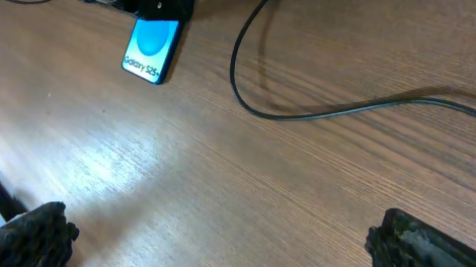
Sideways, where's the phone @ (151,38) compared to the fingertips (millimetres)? 92 millimetres left
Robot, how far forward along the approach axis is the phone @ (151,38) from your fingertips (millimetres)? ~320 millimetres
